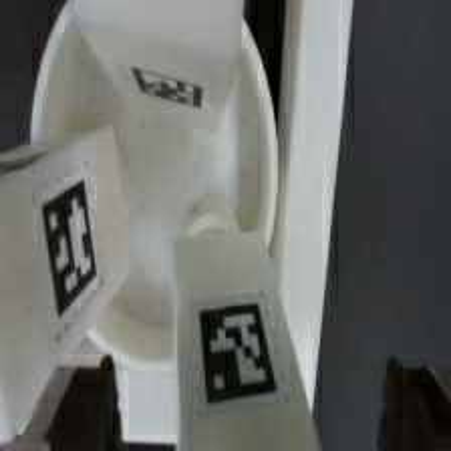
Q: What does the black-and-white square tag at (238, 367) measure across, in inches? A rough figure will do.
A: 1 inch wide.
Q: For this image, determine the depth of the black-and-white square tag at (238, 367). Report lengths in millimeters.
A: Estimated at 94 millimeters.
